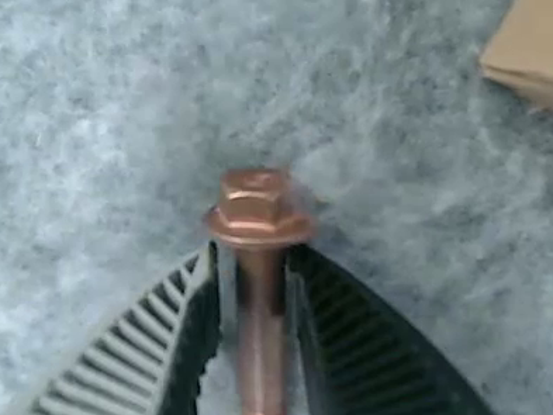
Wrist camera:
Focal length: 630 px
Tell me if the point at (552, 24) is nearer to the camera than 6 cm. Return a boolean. false
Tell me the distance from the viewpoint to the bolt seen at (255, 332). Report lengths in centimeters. ~11.9 cm
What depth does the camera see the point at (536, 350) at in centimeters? ~12.8 cm
